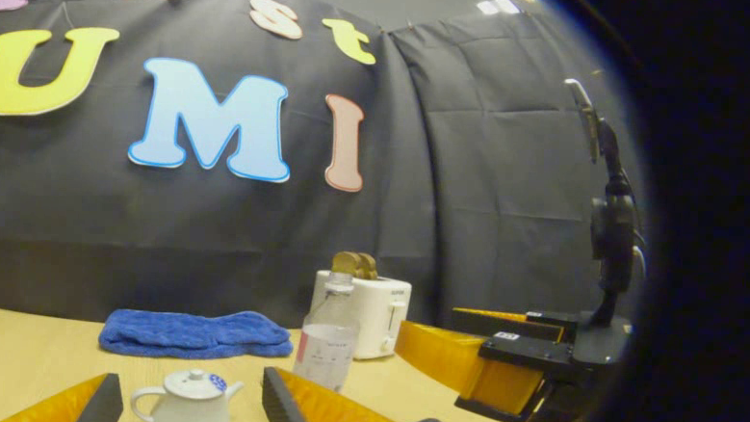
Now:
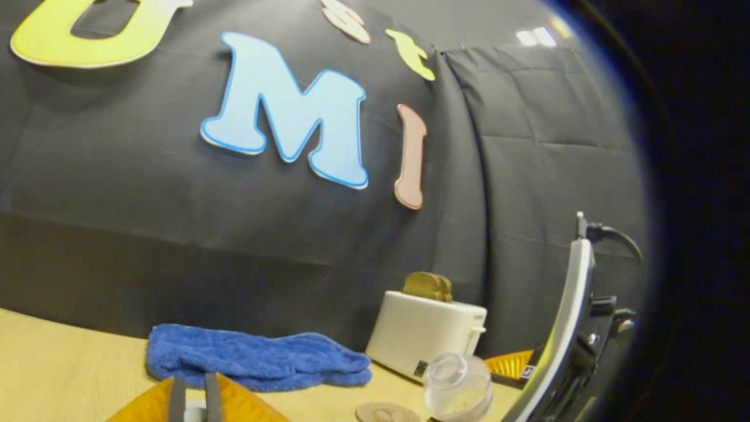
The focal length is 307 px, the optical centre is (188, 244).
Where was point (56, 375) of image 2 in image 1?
[32, 349]
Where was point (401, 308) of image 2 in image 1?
[328, 286]
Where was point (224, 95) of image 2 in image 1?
[148, 119]
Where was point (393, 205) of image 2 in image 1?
[327, 191]
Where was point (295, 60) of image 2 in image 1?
[215, 72]
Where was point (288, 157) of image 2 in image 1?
[206, 165]
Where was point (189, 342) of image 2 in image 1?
[134, 322]
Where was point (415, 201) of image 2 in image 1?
[352, 184]
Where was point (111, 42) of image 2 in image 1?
[51, 87]
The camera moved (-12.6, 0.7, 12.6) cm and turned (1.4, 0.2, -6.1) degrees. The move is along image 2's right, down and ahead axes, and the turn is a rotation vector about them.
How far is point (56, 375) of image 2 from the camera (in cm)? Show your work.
Match in image 1: (32, 349)
Lens distortion: too large to triangulate
Estimated depth ≈ 29.6 cm
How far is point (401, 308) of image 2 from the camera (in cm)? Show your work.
Match in image 1: (328, 286)
Lens distortion: too large to triangulate
Estimated depth ≈ 49.1 cm
